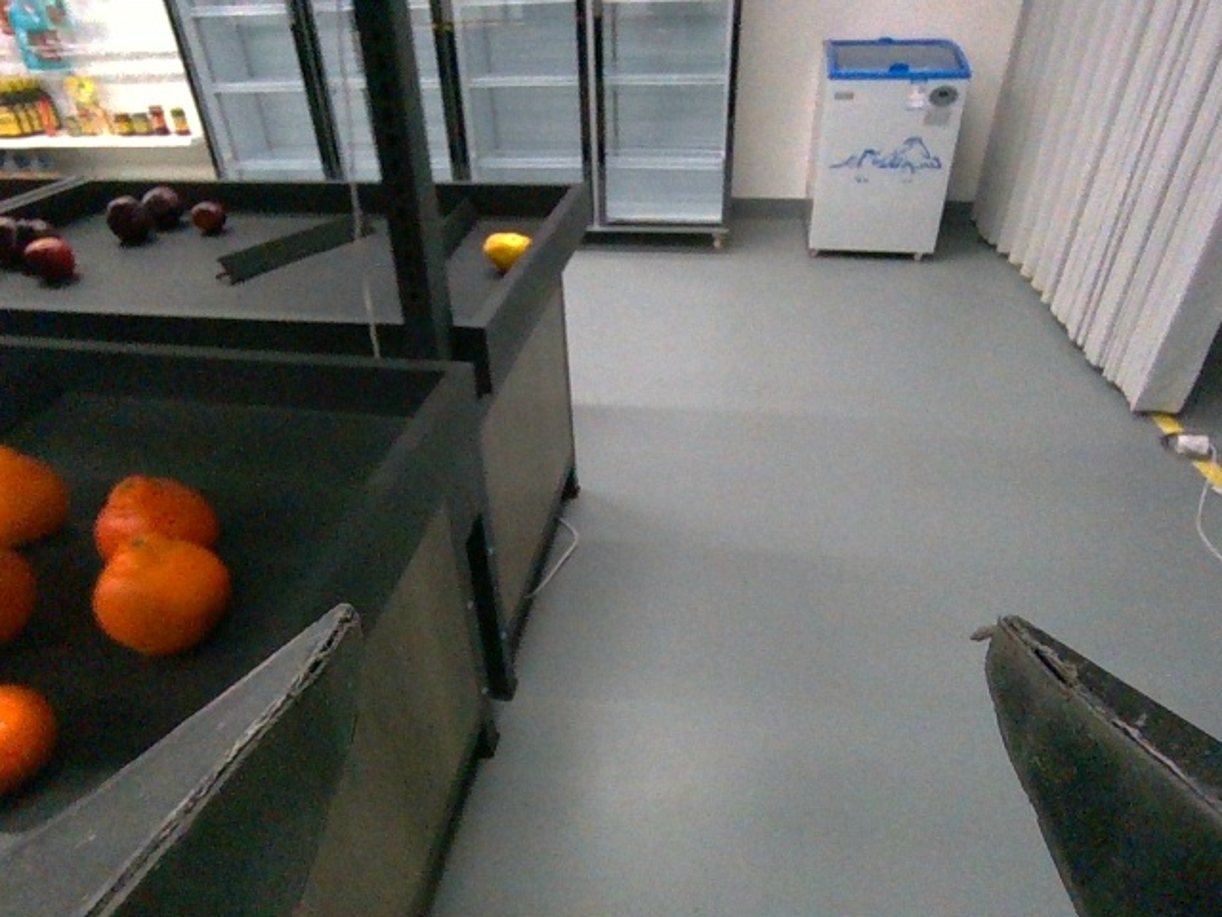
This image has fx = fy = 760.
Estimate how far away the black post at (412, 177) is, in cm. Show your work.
Actual size ≈ 5.4 cm
Endpoints: (382, 182), (431, 175)
Size in the image = √((431 - 382)² + (182 - 175)²) = 49 px
Distance from the camera = focal length · actual size / size in the image = 760 · 5.4 / 49 = 83.8 cm
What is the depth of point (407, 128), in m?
0.805
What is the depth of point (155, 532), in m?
0.677
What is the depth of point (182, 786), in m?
0.067
